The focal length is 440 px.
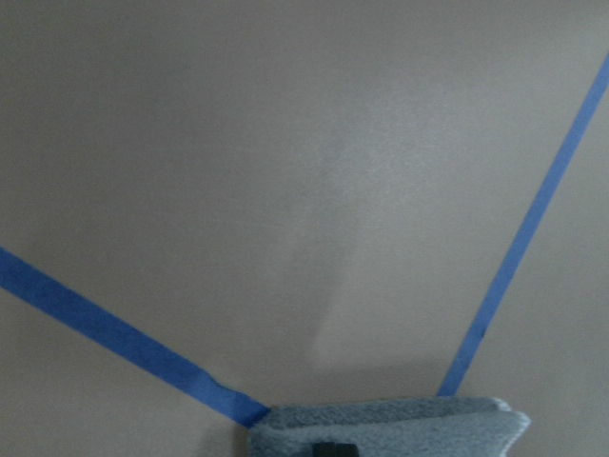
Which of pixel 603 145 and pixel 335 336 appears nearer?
pixel 335 336

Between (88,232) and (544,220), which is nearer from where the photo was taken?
(88,232)

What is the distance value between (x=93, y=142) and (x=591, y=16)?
31.2cm

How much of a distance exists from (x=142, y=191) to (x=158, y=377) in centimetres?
7.3

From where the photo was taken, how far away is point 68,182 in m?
0.161

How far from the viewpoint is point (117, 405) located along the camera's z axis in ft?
0.551

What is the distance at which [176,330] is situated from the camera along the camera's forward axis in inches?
6.95

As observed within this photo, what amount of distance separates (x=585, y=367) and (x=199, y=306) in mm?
254

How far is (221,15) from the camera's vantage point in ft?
0.608

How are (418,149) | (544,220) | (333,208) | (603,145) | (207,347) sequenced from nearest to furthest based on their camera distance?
(207,347) → (333,208) → (418,149) → (544,220) → (603,145)

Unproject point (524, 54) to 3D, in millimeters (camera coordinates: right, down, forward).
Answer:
(131, -104, 261)

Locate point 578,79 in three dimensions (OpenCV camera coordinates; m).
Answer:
(0.175, -0.097, 0.281)

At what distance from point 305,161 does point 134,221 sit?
78 millimetres

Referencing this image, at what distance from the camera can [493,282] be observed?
249mm

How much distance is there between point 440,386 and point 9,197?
8.40 inches

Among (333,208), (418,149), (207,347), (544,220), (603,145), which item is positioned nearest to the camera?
(207,347)

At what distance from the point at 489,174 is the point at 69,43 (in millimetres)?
212

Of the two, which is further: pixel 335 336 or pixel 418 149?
pixel 418 149

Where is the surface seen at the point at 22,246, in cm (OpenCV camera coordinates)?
(-10.0, 0.6, 15.6)

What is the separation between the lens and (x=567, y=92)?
27.7 centimetres

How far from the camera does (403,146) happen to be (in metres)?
0.224

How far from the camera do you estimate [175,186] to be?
6.97 inches

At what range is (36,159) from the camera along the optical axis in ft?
0.517
